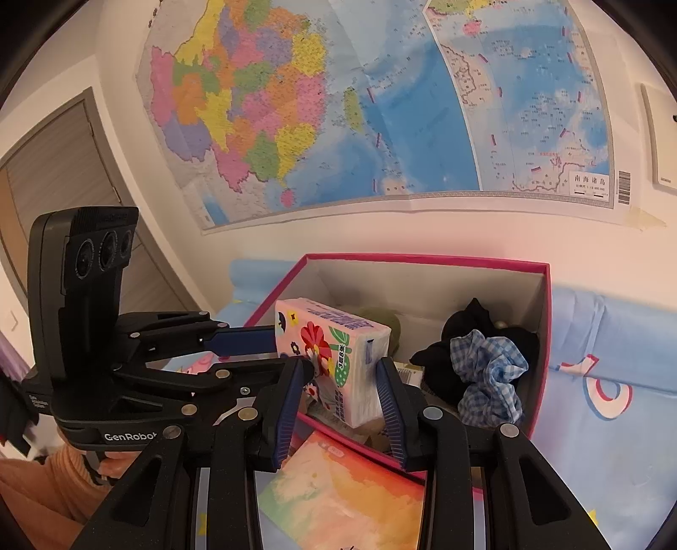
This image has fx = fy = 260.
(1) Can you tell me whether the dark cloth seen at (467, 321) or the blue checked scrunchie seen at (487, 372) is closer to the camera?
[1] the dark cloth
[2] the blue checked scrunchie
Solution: 2
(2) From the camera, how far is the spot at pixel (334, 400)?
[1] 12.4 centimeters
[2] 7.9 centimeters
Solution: 1
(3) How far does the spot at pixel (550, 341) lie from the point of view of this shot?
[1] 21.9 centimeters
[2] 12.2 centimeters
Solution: 2
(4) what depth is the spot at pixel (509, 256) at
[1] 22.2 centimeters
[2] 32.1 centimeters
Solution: 1
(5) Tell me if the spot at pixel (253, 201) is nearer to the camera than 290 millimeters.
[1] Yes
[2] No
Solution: 2
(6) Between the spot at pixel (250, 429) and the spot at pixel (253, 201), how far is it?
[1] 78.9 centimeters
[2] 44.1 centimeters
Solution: 2
